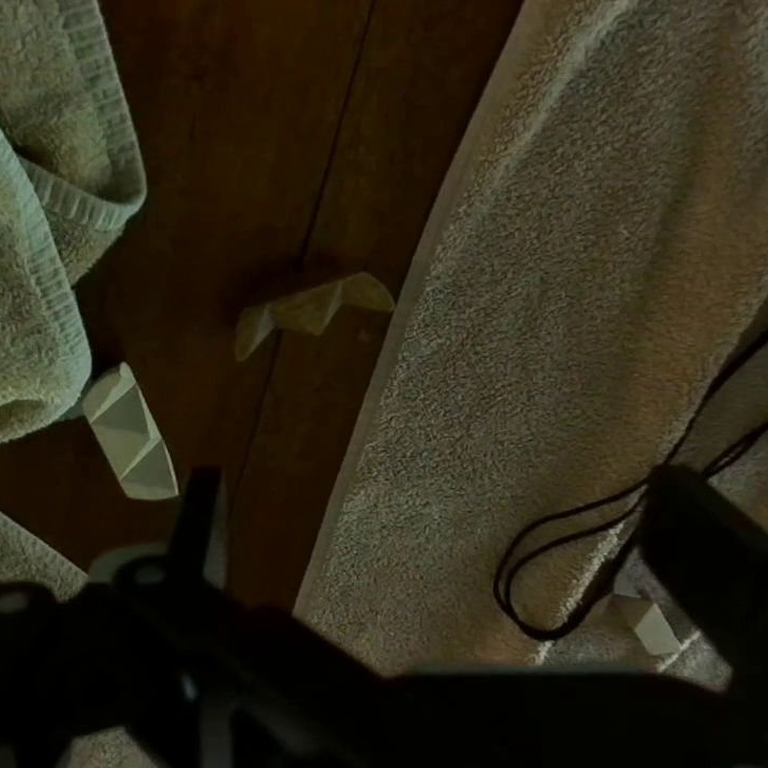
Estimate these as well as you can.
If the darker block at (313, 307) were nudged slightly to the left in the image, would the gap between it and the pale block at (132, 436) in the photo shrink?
Yes

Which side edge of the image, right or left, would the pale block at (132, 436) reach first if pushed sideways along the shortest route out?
Left

